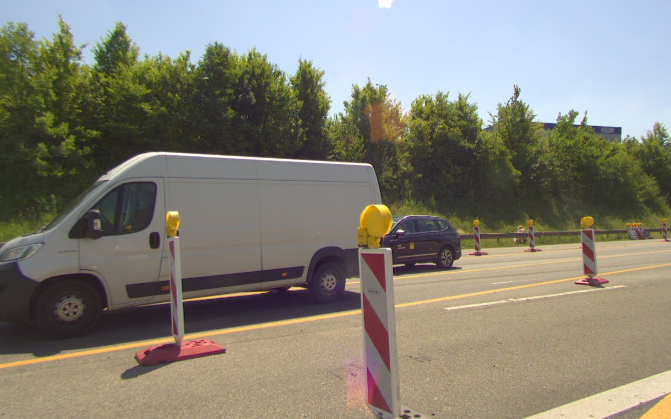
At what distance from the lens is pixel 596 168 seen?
43671 millimetres

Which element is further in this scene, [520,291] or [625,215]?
[625,215]

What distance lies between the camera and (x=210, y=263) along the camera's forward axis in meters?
6.86

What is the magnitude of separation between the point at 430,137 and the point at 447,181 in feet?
15.2

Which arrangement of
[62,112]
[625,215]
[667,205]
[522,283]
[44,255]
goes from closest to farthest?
[44,255], [522,283], [62,112], [625,215], [667,205]

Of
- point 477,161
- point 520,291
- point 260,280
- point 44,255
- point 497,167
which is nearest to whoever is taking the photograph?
point 44,255

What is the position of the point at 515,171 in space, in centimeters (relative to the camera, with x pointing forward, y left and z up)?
(3704, -1478, 298)

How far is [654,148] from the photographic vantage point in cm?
5416

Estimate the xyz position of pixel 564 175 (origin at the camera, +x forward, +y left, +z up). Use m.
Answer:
(43.25, -21.96, 3.12)

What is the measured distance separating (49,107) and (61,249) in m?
21.8

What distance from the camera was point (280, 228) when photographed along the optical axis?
24.9 ft

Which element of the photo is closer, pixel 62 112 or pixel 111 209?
pixel 111 209

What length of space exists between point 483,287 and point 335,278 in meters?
3.57

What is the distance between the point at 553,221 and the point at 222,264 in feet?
116

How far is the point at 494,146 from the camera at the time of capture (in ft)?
121

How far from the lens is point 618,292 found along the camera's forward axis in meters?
8.83

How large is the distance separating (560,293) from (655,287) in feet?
8.01

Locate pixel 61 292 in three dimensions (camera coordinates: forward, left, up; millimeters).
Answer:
(5760, 3447, -1006)

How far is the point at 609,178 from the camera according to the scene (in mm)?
44233

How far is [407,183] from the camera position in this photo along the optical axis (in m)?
34.6

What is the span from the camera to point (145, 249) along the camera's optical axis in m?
6.35

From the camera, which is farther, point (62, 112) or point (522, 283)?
point (62, 112)

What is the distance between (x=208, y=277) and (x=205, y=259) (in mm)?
273
